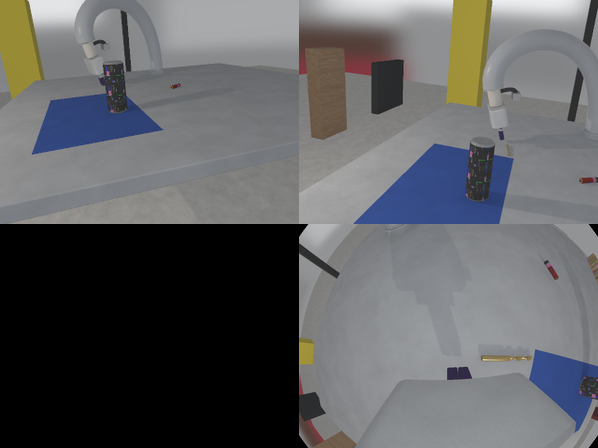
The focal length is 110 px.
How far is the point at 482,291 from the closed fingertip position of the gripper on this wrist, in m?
0.12

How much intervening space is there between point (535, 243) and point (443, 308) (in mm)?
336

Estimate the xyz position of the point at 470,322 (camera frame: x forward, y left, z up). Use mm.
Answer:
(153, -31, 19)

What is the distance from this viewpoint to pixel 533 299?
15.1cm

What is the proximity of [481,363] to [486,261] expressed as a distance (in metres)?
0.18

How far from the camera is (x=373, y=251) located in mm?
191

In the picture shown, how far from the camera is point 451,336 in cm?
15.2

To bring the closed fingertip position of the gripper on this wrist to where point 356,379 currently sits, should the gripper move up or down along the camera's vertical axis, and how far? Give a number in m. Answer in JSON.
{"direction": "down", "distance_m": 0.041}

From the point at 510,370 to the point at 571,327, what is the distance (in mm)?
196

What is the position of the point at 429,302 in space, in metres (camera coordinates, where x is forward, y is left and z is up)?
(0.160, 0.028, 0.051)

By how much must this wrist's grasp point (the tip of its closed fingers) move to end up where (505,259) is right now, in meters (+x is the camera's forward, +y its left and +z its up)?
(0.029, -0.100, 0.194)

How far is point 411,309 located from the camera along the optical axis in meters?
0.16

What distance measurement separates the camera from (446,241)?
176 mm

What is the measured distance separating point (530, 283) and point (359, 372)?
363 mm

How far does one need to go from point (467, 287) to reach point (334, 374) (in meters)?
0.35

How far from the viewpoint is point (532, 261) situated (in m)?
0.16

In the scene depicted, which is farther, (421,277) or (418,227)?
(418,227)

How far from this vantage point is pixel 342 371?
157 mm

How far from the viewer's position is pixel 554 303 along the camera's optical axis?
147 millimetres

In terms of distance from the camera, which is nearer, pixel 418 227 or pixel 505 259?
pixel 505 259

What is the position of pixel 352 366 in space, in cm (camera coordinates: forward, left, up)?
(15.7, 18.9, -6.0)

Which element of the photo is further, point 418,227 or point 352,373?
point 418,227

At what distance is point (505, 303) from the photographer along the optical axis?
15.3cm

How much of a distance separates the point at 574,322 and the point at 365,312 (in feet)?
1.48

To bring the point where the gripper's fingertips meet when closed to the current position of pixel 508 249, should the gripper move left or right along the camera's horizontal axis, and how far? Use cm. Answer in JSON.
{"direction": "right", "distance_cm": 11.9}
